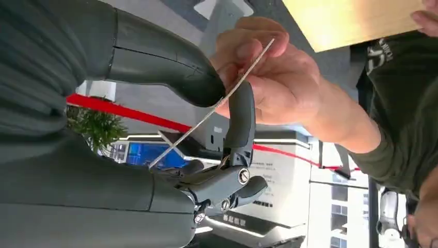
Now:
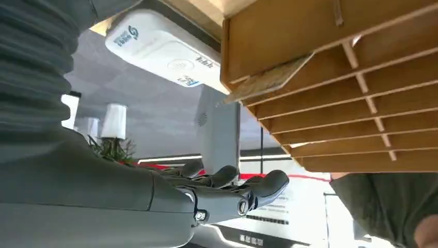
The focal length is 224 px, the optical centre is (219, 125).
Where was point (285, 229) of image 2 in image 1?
[269, 211]
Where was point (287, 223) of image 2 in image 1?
[271, 206]
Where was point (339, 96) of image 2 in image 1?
out of view
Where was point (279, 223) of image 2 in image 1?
[263, 206]
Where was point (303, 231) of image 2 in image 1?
[286, 214]
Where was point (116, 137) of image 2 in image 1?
[104, 97]
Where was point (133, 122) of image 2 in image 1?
[123, 88]
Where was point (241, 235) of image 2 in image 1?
[225, 215]
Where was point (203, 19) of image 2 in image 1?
out of view
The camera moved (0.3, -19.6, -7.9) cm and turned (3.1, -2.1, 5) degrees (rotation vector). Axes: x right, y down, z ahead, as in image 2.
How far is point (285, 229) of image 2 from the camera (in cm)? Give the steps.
In image 1: (269, 211)
Lens distortion: small
Without the rotation = (269, 211) rotated by (-3.1, 2.1, -5) degrees = (287, 221)
Shift in y = 221 − 229 = -8 px, too small to triangulate
Depth by eye ≈ 439.8 cm
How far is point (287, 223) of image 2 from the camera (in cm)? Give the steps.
In image 1: (271, 206)
Lens distortion: small
Without the rotation = (271, 206) rotated by (-3.1, 2.1, -5) degrees = (289, 215)
Shift in y = 215 − 223 = -8 px, too small to triangulate
Depth by eye ≈ 440.2 cm
